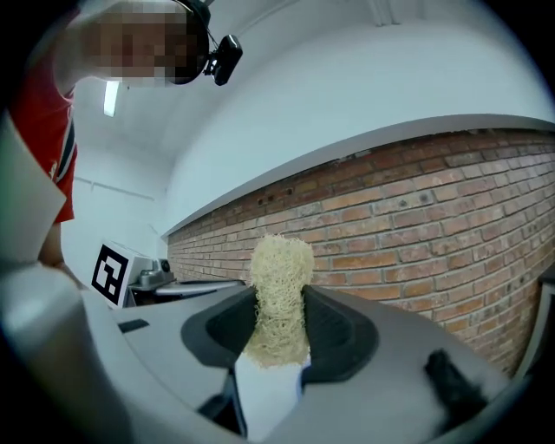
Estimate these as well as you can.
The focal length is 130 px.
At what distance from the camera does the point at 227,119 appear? 1.001 m
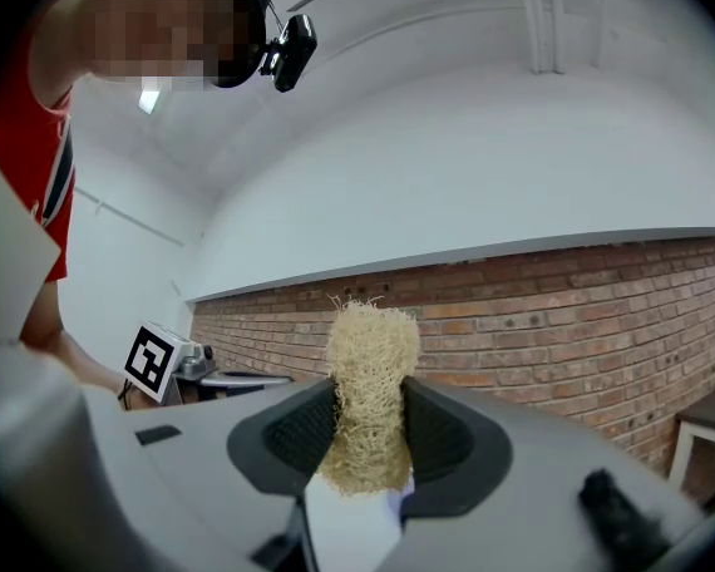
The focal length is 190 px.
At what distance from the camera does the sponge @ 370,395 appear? 0.094 m
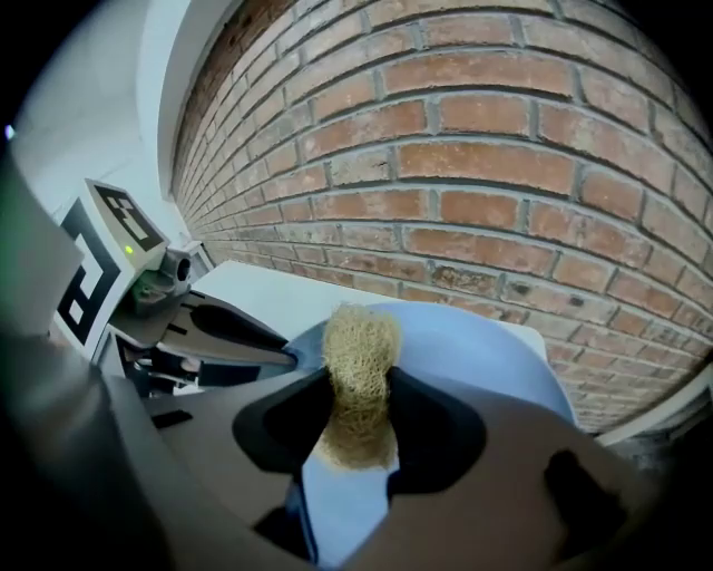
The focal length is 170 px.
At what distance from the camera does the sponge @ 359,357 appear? 0.088 m
